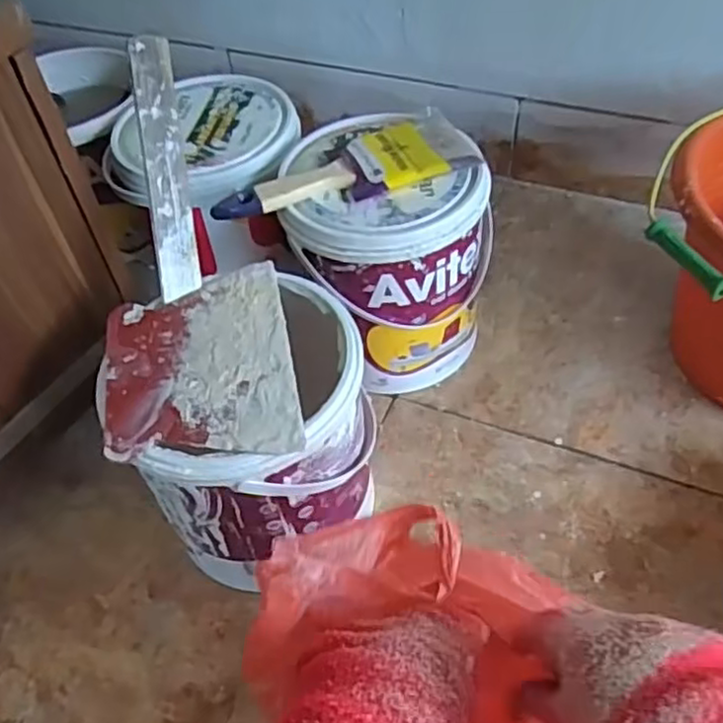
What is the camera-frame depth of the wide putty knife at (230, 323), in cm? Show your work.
Edges: (161, 37), (180, 449)
Actual size across the view ≈ 26.6 cm
Size in pixels = √((180 - 161)² + (449 - 37)²) = 412 px
Focal length ≈ 700 px
Depth = focal length · actual size / size in pixels = 700 · 26.6 / 412 = 45.2 cm
